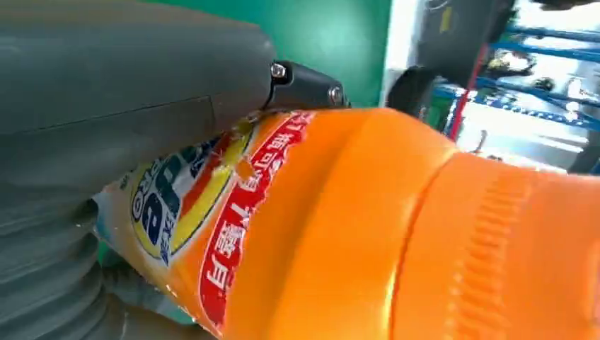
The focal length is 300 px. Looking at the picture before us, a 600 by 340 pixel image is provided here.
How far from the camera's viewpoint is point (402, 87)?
33.02 inches
